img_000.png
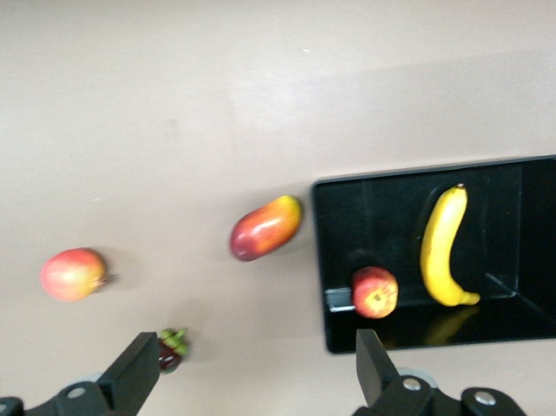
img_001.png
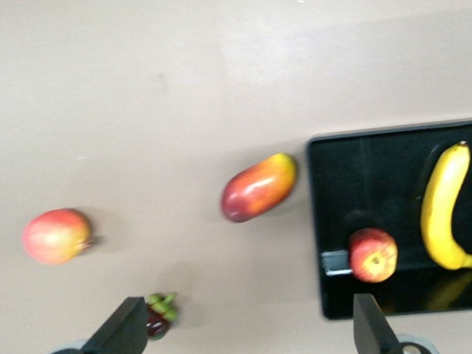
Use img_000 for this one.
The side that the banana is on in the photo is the right.
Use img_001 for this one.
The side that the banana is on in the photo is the right.
